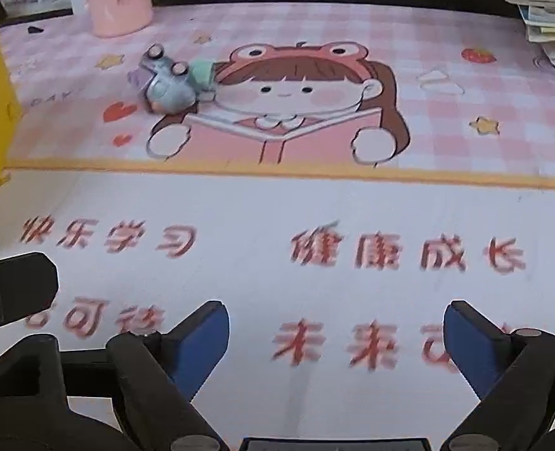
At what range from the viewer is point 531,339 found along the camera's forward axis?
8.6cm

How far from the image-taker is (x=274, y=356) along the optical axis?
9.03 inches

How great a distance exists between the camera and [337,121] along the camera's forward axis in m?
0.367

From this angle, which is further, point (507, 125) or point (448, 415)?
point (507, 125)

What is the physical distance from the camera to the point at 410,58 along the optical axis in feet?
1.447

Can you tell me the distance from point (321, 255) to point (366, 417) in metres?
0.100

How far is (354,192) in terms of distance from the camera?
0.308m

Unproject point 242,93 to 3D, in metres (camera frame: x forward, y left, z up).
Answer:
(0.412, 0.033, 0.117)

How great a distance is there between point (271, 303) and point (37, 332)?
14.1 cm

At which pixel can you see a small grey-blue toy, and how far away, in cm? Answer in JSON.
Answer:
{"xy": [170, 81], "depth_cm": 36.9}

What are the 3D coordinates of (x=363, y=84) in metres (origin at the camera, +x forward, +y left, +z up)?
(0.409, -0.076, 0.127)

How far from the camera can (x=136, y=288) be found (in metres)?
0.267

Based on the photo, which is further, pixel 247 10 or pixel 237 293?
pixel 247 10

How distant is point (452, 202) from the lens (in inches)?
11.50

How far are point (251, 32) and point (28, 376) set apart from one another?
502mm

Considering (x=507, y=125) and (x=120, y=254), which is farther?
(x=507, y=125)

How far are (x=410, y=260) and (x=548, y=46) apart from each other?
32.2 cm

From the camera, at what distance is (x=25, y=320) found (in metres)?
0.255
